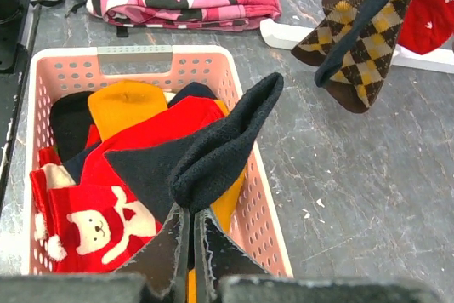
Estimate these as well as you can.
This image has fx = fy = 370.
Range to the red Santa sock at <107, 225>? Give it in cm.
32.7 centimeters
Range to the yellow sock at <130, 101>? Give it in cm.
40.7 centimeters
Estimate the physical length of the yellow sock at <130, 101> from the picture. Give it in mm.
81 millimeters
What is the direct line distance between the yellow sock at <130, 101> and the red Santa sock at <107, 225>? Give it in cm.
14.8 centimeters
